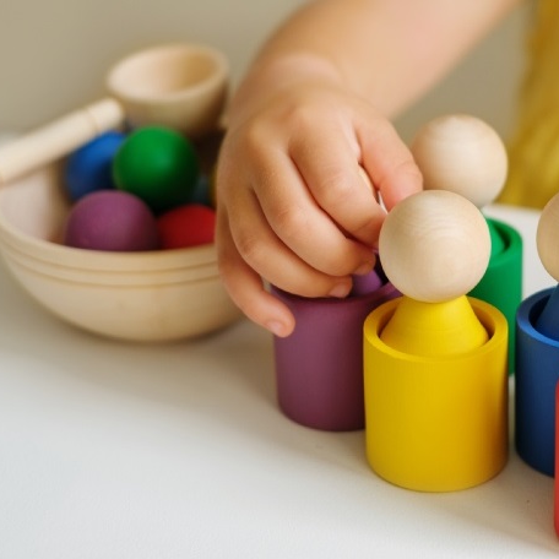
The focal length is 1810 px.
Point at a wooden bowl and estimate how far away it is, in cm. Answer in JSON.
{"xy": [104, 276], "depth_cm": 66.8}
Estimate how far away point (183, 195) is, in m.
0.74
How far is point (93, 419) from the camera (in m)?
0.65
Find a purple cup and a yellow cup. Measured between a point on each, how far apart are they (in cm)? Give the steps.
Purple cup: at (326, 357), depth ≈ 62.8 cm
Yellow cup: at (437, 408), depth ≈ 58.5 cm
Difference across the image ≈ 4.1 cm
Depth difference = 62.8 − 58.5 = 4.3 cm
Total distance = √(difference across the image² + depth difference²) = √(4.1² + 4.3²) = 5.9 cm
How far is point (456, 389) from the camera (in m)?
0.58
